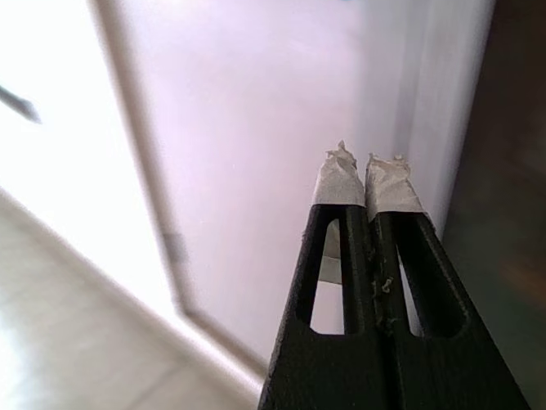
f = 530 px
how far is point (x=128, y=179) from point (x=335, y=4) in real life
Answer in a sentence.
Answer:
My estimate is 717 millimetres.
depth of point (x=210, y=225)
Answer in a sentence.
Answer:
Point (x=210, y=225) sits about 1080 millimetres away.
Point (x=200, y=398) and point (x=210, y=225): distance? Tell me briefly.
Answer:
Approximately 637 millimetres.
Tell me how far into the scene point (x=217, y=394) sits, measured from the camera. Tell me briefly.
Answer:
1482 millimetres or so.
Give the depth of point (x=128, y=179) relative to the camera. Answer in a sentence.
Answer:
The depth is 1159 millimetres.
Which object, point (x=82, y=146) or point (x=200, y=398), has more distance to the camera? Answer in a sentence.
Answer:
I think point (x=200, y=398).
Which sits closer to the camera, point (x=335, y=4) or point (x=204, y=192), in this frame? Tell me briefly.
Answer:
Closer: point (x=335, y=4)
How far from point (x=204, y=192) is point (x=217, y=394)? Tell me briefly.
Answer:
About 716 millimetres, straight-line.
